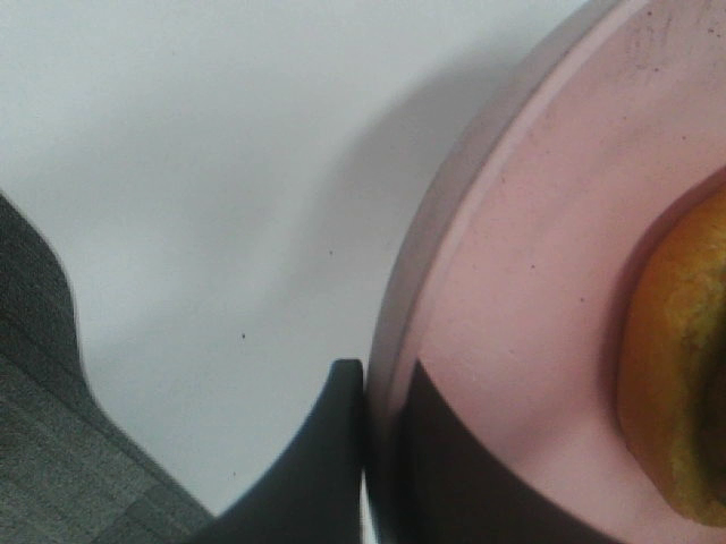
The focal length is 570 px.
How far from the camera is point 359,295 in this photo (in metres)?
0.23

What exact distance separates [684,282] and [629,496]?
6.0cm

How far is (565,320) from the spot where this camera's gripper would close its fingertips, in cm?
5.0

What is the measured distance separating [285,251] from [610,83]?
0.13 metres

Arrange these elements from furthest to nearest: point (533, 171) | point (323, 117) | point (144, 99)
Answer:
point (323, 117) → point (144, 99) → point (533, 171)

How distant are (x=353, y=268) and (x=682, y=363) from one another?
12.1cm

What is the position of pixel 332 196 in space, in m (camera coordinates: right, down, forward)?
(-0.011, -0.020, 0.209)

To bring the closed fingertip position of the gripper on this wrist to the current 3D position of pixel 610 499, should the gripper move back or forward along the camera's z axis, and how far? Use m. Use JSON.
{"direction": "forward", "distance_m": 0.025}

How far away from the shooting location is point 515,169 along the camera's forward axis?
4.33 inches

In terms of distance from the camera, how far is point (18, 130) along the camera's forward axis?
0.16 metres

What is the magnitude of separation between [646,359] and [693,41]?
6.9cm

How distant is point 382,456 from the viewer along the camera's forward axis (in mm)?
84

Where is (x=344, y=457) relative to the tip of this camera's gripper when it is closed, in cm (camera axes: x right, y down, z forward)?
(-0.3, -0.3, -4.1)

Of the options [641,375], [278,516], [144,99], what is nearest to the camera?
[278,516]

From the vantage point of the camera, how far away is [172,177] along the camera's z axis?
7.10 inches

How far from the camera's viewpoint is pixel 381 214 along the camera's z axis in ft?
0.72

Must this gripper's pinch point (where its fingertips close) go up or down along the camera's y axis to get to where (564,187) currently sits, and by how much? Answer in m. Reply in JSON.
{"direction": "up", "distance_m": 0.045}

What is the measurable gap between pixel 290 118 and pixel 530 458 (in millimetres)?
128

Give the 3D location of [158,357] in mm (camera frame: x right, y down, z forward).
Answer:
(-69, 36, 193)

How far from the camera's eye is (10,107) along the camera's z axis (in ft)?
0.51

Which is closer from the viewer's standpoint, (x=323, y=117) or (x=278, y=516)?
(x=278, y=516)

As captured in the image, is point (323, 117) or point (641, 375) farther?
point (323, 117)

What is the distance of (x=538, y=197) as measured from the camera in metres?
0.12

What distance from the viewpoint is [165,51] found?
6.69 inches

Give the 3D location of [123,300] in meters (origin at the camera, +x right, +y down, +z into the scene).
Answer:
(-0.077, 0.016, 0.183)

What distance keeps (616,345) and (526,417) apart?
0.095 feet
